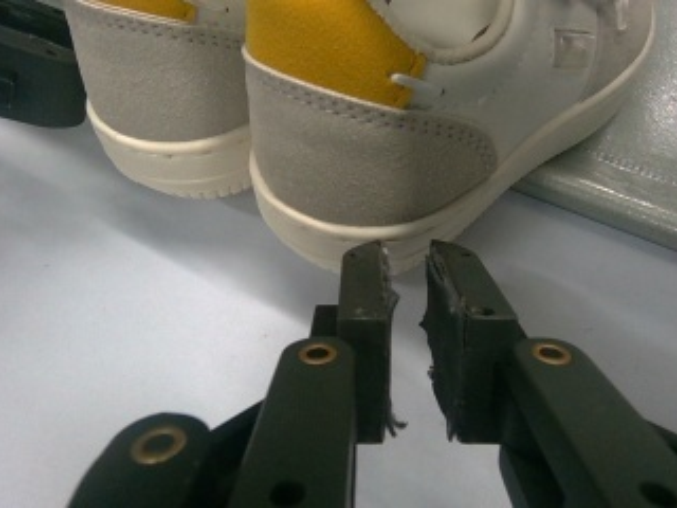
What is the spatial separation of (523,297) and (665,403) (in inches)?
1.74

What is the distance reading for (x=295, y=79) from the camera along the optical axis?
9.4 cm

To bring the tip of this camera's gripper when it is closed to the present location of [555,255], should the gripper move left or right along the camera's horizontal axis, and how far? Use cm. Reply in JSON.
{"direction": "right", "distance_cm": 5.1}

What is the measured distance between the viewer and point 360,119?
9.5 centimetres

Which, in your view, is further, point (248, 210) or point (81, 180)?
point (81, 180)

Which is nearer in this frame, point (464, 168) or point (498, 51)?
point (498, 51)

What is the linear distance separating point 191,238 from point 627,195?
146mm

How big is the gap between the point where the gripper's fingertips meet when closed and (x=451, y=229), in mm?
18

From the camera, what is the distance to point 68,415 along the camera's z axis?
141 mm

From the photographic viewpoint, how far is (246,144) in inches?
5.40

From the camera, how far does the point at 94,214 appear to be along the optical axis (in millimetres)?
179

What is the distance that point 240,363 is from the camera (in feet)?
0.459

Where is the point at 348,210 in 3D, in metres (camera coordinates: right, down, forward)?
(0.002, -0.010, 0.108)

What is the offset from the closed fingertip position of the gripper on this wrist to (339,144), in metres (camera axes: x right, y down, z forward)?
(-0.016, -0.030, -0.011)

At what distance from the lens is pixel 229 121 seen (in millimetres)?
130

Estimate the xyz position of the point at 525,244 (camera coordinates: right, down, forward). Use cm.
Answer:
(5.9, -0.3, 14.1)

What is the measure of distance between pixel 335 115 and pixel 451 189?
3.5 cm

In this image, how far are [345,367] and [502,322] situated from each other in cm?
2.6

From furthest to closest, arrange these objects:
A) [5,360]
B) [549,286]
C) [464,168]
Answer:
[5,360] > [549,286] > [464,168]

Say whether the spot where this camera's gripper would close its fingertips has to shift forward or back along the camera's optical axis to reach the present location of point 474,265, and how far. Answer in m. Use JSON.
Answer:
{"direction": "back", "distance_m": 0.023}

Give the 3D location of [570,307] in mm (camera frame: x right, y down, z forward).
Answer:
(68, 16, 130)

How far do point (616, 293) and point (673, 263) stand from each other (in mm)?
20

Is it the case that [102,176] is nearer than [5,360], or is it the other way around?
[5,360]

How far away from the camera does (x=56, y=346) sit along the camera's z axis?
0.154m

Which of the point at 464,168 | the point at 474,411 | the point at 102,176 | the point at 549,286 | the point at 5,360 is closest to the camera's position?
the point at 474,411

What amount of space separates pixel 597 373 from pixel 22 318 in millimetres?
175

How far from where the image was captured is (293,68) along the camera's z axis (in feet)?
0.306
